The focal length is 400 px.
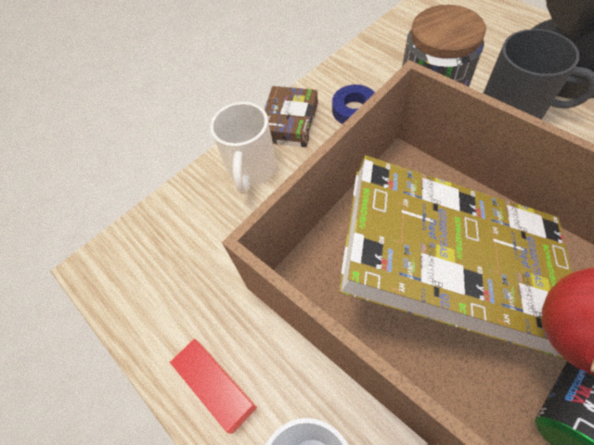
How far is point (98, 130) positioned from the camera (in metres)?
1.557

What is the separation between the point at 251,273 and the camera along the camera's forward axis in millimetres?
369

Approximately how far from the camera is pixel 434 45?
43.3 centimetres

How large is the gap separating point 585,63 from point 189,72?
4.843 ft

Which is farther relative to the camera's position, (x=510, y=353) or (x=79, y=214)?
(x=79, y=214)

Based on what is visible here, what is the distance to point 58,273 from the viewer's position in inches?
19.51

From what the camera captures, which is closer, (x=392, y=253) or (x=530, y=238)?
(x=392, y=253)

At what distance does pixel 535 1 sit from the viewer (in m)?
1.717

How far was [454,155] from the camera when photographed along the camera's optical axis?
0.501 meters

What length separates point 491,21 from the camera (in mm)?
659

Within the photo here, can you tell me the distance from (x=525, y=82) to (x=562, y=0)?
124mm

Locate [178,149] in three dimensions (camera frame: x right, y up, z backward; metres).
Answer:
(-0.438, 0.270, -1.473)

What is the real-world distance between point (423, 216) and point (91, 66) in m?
1.847

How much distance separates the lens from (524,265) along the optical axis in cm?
37.6

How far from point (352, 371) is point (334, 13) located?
1.790 m

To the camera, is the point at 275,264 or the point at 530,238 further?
the point at 275,264

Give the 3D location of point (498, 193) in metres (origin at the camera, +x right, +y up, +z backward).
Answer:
(0.251, 0.036, -0.495)
